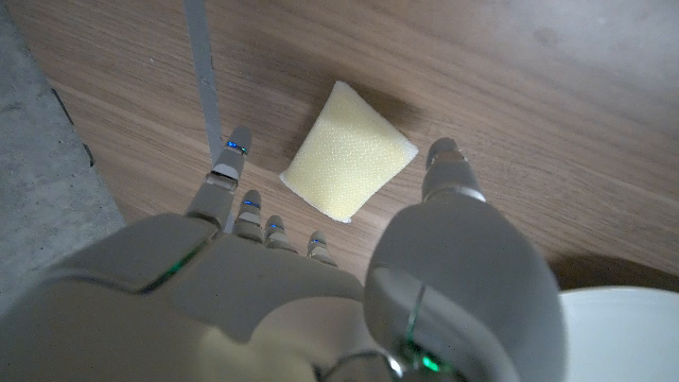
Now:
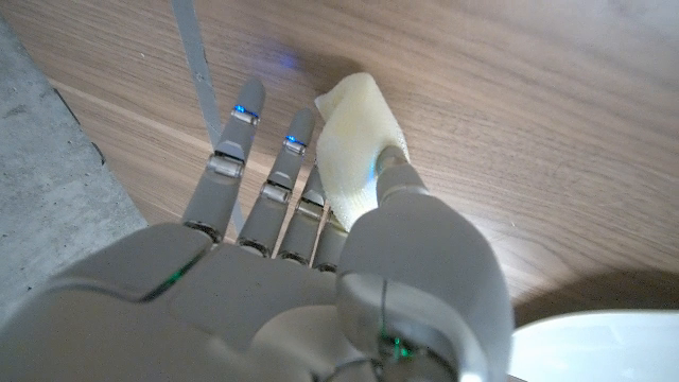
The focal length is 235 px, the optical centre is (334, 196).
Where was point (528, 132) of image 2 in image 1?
[486, 133]
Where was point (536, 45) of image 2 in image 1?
[486, 63]
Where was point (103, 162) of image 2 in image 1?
[92, 164]
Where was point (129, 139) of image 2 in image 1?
[125, 140]
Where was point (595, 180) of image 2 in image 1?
[540, 175]
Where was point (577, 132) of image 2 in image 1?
[522, 133]
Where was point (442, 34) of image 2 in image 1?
[415, 52]
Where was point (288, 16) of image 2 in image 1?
[289, 32]
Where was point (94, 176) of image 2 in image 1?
[81, 178]
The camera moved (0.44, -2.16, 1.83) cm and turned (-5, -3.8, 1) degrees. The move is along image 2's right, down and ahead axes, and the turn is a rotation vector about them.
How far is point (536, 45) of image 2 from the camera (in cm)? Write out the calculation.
Same point in image 1: (486, 63)
Lens distortion: small, but non-square pixels can throw off triangulation
Depth: about 10.8 cm
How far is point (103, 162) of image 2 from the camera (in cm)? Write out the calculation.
Same point in image 1: (92, 164)
Lens distortion: small
Corrected for the turn = (92, 164) rotated by (5, 3.8, -1) degrees = (118, 149)
Shift in x = 118 - 103 = 15 px
Pixels from centre = 118 - 334 = -216 px
Depth = (focal length * move right - pixels from centre * move ahead) / shift = (235 * 0.44 - (-216) * 1.83) / 15 = (103.4 - (-395.28)) / 15 = 498.68 / 15 = 33.2 cm
